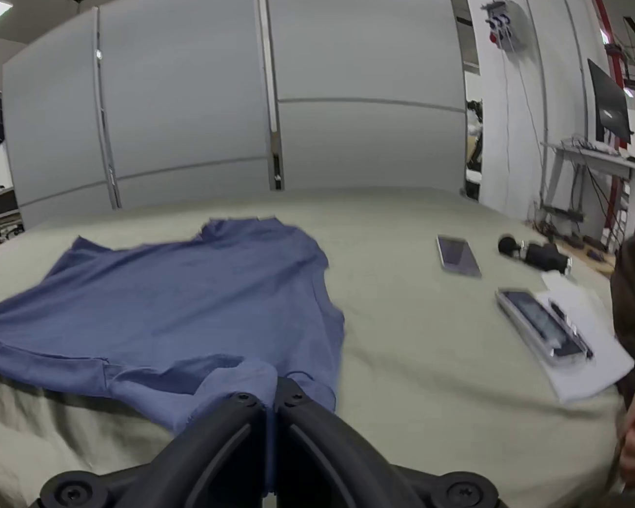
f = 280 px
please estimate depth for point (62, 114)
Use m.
Around 1.09 metres.
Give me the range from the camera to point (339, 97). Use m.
Around 1.38 metres.
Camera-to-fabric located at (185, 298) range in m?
Around 0.34 metres.
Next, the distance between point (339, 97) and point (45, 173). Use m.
Around 1.97 metres.
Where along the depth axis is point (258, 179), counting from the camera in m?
Around 1.50 metres.
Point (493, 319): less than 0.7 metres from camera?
Yes.
